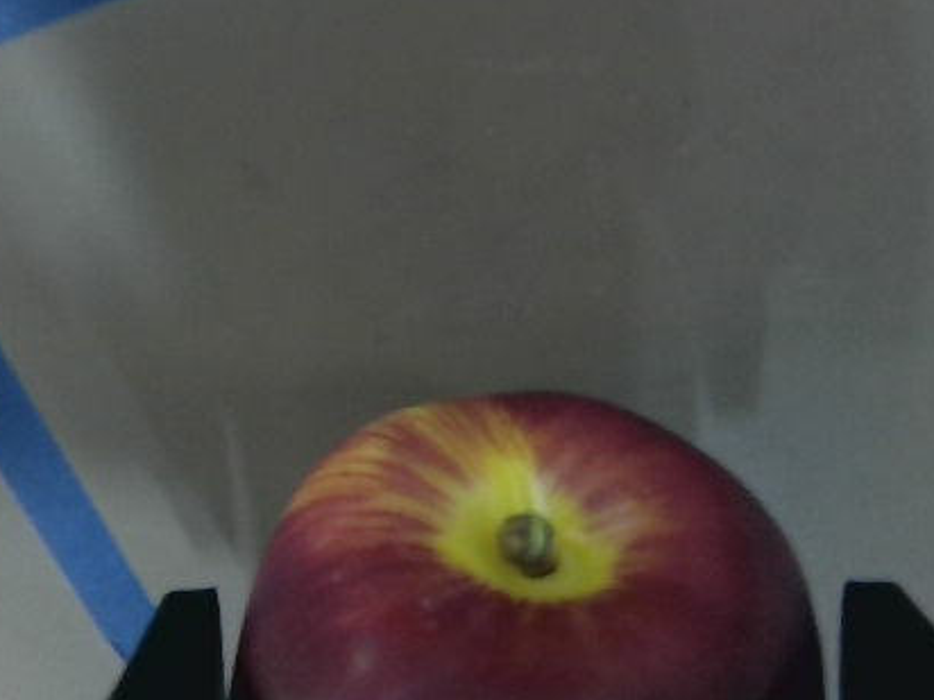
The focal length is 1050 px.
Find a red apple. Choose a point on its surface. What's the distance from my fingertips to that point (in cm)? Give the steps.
Where the fingertips would meet: pixel (524, 611), depth ~ 16.0 cm
Red apple: pixel (515, 583), depth ~ 13.0 cm
Forward = object depth - fingertip depth = 13.0 - 16.0 = -3.0 cm
Right of the fingertips ~ -0.3 cm
Down from the fingertips ~ -1.5 cm
Distance = sqrt(forward**2 + right**2 + down**2) = sqrt((-3.0)**2 + (-0.3)**2 + (-1.5)**2) = 3.4 cm
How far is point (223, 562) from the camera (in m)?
0.178
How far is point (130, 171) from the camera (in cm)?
15.1
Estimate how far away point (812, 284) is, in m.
0.166
